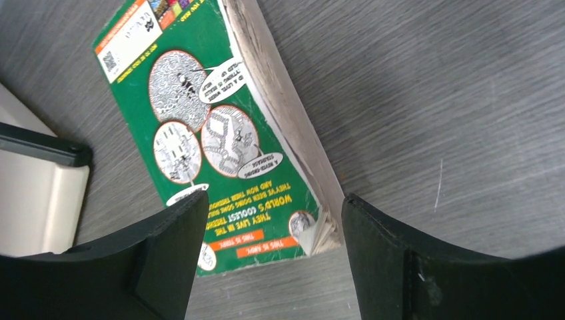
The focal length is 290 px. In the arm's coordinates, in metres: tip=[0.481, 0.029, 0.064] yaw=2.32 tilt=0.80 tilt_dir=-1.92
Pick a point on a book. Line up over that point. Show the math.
Book: pixel (193, 68)
Where the gripper would land: (286, 190)
Error right in the picture: about -0.063 m
Error up in the picture: about 0.071 m
Picture right, in the arm's axes = (cos(yaw), sin(yaw)) = (cos(2.32), sin(2.32)) = (-0.681, 0.732)
Picture up, in the arm's axes = (-sin(yaw), cos(yaw)) = (-0.732, -0.681)
Move = error right * picture right + error up * picture up = -0.063 * (-0.681, 0.732) + 0.071 * (-0.732, -0.681) = (-0.009, -0.094) m
New position = tip + move = (0.481, 0.029) + (-0.009, -0.094) = (0.472, -0.065) m
Distance to move = sqrt((-0.009)^2 + (-0.094)^2) = 0.094 m
Lined up already (within 0.02 m)? 0.094 >= 0.02, so no
